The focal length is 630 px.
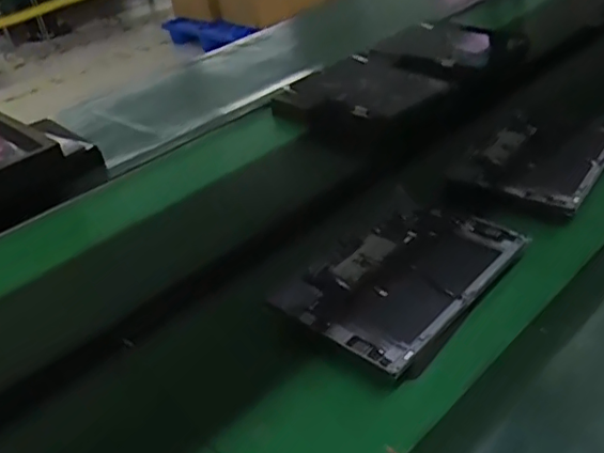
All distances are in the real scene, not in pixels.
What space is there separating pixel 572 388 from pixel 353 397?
0.640 ft

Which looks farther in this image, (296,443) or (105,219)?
(105,219)

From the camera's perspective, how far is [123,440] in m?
0.664

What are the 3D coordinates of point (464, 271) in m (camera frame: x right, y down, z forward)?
(0.175, 0.049, 0.684)

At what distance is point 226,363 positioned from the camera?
0.656 meters

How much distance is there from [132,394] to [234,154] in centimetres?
53.1

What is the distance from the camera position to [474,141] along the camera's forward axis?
103.5cm

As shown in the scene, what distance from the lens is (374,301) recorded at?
0.659 metres

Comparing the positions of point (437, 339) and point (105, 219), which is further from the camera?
point (105, 219)

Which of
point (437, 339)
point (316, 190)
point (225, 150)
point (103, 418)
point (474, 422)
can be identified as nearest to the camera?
point (474, 422)

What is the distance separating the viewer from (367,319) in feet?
2.085

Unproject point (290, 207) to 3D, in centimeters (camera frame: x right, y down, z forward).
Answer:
(-1.5, -2.4, 81.6)

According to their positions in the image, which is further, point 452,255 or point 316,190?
point 316,190

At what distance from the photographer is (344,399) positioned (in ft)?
2.000

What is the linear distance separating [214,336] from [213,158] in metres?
0.495

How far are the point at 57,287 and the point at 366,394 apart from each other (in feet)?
1.211

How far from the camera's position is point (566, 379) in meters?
0.549

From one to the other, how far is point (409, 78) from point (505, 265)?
0.638m

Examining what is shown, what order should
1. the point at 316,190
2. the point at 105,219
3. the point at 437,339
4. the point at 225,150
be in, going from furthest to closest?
the point at 225,150
the point at 105,219
the point at 316,190
the point at 437,339

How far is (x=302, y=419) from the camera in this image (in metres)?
0.628

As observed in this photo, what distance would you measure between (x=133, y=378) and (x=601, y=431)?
0.454 meters

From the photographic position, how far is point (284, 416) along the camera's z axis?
2.074 feet

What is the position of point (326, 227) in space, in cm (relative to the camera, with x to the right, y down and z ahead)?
(3.0, 0.1, 78.2)
